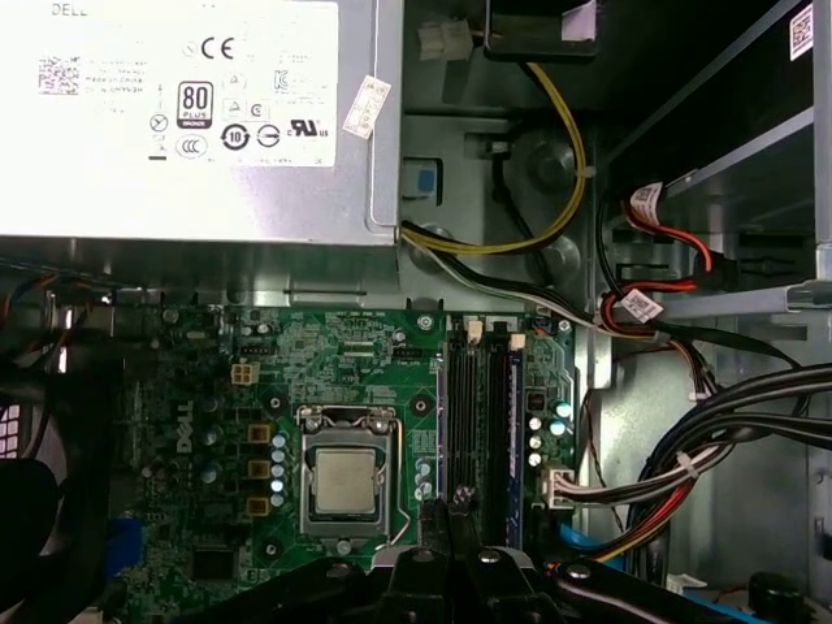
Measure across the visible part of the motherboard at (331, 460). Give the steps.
Real span ≈ 23.5 cm
Endpoints: (119, 465), (575, 456)
Span in the image = sqrt((575 - 119)^2 + (465 - 456)^2) = 456 px
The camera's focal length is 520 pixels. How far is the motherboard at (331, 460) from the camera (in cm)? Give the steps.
Depth = focal length * real span / span in the image = 520 * 23.5 / 456 = 26.8 cm
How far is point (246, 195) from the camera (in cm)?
12.7
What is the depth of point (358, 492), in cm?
26.0
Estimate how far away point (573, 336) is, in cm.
27.2
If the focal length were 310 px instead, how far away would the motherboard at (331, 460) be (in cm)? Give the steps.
Depth = focal length * real span / span in the image = 310 * 23.5 / 456 = 16.0 cm
